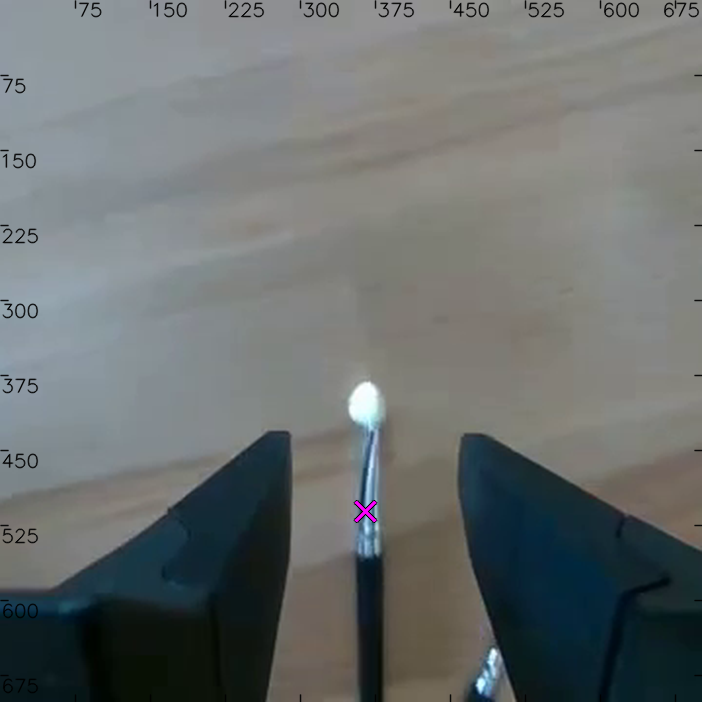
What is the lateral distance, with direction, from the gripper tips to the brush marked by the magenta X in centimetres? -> 0.2 cm to the left
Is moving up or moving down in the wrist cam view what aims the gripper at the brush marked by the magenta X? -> down
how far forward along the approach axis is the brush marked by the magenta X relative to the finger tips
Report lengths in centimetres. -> 2.6 cm
